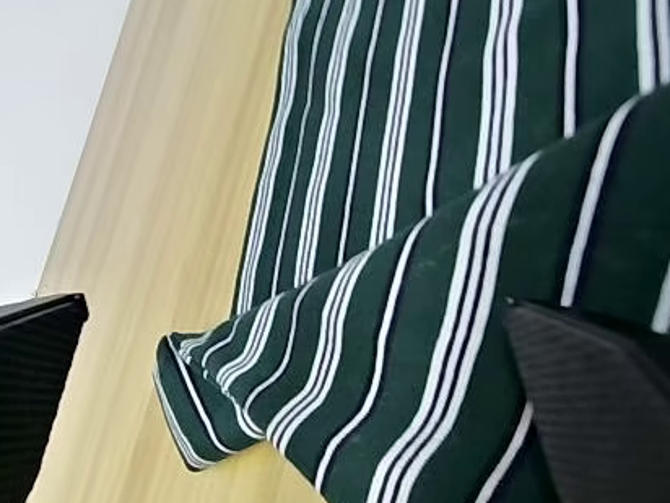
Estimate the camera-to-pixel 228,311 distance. 22.8 centimeters
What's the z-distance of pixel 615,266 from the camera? 10.4 centimeters
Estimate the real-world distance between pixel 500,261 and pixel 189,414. 15.1 centimeters
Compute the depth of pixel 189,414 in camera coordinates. 20.9 centimeters
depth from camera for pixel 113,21 69.6 centimeters
